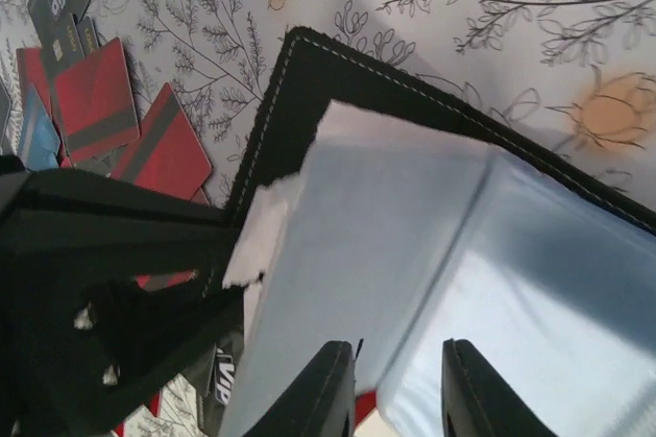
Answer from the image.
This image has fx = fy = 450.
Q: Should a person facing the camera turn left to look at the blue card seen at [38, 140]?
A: no
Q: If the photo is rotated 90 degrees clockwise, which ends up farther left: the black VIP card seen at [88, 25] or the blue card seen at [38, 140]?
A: the blue card
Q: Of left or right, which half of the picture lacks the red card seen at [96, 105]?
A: right
